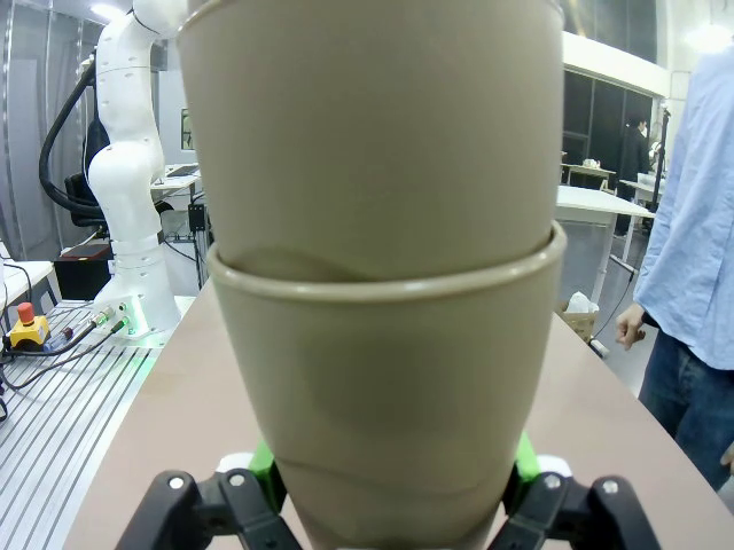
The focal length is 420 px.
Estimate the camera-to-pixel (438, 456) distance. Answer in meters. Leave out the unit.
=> 0.075
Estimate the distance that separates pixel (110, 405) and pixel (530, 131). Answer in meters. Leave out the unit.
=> 0.735
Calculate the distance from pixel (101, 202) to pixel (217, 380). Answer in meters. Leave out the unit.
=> 0.442
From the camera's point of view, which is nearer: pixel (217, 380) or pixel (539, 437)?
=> pixel (539, 437)
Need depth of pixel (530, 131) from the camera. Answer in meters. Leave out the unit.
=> 0.054
